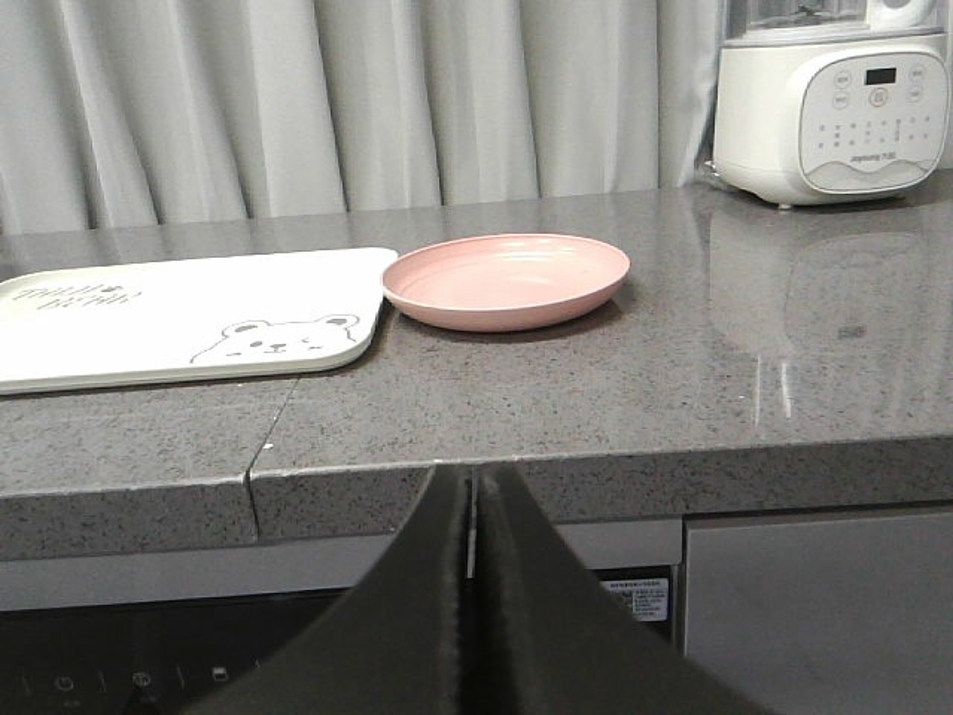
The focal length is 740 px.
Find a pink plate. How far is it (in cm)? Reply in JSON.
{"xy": [511, 282], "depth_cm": 61.9}
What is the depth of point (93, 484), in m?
0.383
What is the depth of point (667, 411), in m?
0.406
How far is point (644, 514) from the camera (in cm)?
38.9
